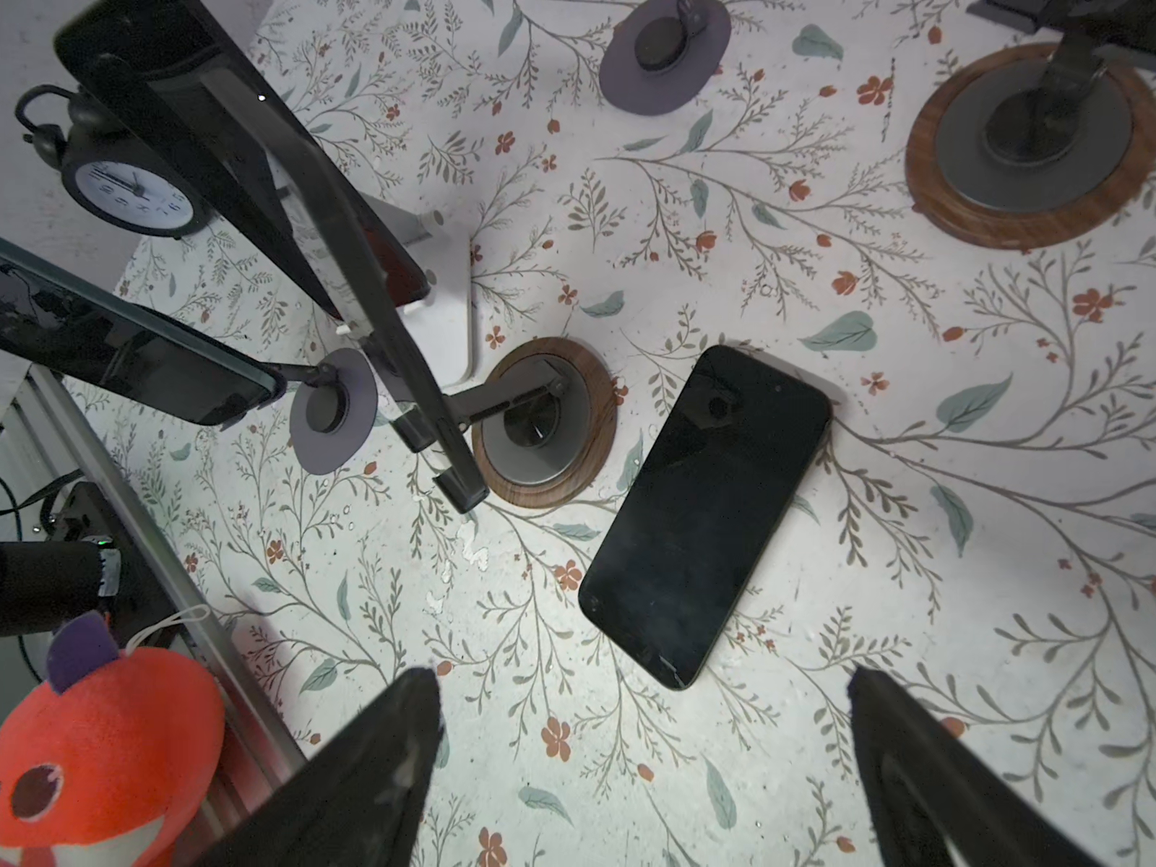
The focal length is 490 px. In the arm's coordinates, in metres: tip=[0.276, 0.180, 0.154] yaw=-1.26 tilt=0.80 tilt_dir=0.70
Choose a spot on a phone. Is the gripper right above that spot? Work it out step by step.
Phone: at (708, 517)
Where the gripper would land: (752, 615)
Offset right in the picture ~ -0.017 m
Offset up in the picture ~ 0.042 m
Picture right, in the arm's axes = (cos(yaw), sin(yaw)) = (cos(-1.26), sin(-1.26)) = (0.306, -0.952)
Picture up, in the arm's axes = (-sin(yaw), cos(yaw)) = (0.952, 0.306)
Move = offset right * picture right + offset up * picture up = -0.017 * (0.306, -0.952) + 0.042 * (0.952, 0.306) = (0.035, 0.029) m
Goal = tip + move = (0.276, 0.180) + (0.035, 0.029) = (0.311, 0.209) m
Distance to move = sqrt(0.035**2 + 0.029**2) = 0.045 m
Lined up (within 0.02 m)? 0.045 >= 0.02, so no
